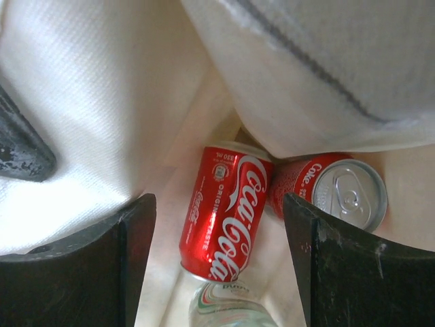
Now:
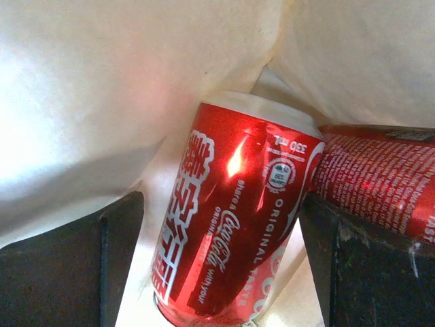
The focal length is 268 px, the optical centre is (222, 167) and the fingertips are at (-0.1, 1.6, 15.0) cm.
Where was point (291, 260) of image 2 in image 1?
[277, 264]
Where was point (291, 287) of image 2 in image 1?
[277, 287]
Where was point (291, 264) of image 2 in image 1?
[276, 268]
